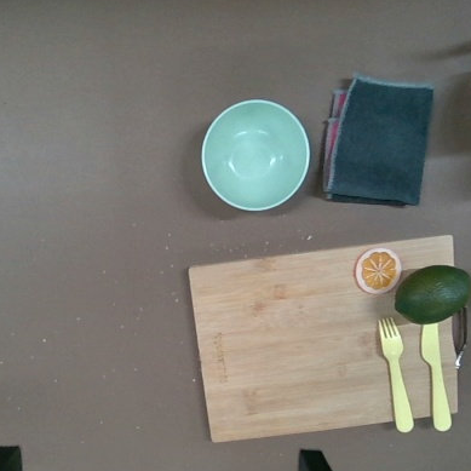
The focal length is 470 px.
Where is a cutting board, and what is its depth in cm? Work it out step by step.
Pixel: (293, 363)
Opposite edges: (319, 250), (341, 427)
Apparent size = sqrt((341 - 319)^2 + (427 - 250)^2) = 178 px
Real size ≈ 23.6 cm
Depth = focal length * real size / apparent size = 470 * 23.6 / 178 = 62.3 cm
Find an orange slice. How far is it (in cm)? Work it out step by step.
Pixel: (379, 266)
Opposite edges: (355, 270), (401, 270)
Apparent size = 401 - 355 = 46 px
Real size ≈ 5.7 cm
Depth = focal length * real size / apparent size = 470 * 5.7 / 46 = 58.2 cm
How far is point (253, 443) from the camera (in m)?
0.636
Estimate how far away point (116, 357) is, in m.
0.618
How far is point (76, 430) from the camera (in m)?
0.637
